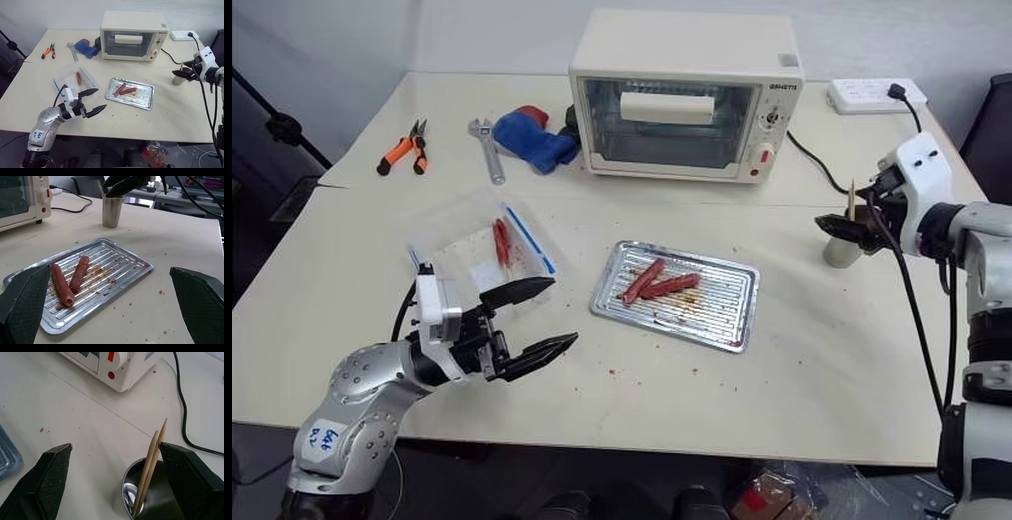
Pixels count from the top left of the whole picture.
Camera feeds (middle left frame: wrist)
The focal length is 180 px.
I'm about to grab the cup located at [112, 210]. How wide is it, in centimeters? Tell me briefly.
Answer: For the cup located at [112, 210], the width is 5 cm.
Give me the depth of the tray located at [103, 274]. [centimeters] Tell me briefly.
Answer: From where the picture was taken, the tray located at [103, 274] is about 30 cm away.
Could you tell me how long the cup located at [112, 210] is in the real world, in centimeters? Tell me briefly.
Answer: The longest measurement of the cup located at [112, 210] is around 9 cm.
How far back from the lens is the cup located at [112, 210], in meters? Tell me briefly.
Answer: The camera is separated from the cup located at [112, 210] by 0.49 m.
